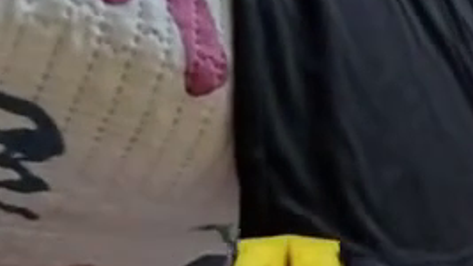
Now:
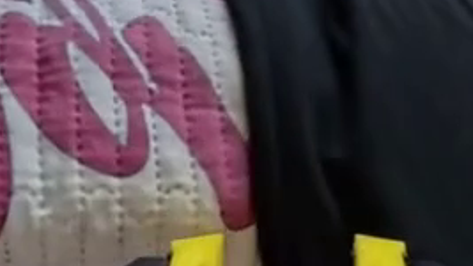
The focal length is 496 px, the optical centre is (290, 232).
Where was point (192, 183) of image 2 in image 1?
[166, 34]
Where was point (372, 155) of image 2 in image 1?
[315, 63]
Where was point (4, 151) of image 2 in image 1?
out of view
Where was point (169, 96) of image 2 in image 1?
out of view
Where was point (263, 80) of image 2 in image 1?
out of view
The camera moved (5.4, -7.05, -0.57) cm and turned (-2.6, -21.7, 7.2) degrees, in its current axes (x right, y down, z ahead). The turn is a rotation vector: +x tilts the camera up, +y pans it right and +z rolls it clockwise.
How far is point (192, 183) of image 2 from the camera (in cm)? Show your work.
In image 1: (166, 34)
Lens distortion: too large to triangulate
Depth by eye ≈ 20.5 cm
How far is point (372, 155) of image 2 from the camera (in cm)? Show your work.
In image 1: (315, 63)
Lens distortion: too large to triangulate
Depth by eye ≈ 23.6 cm
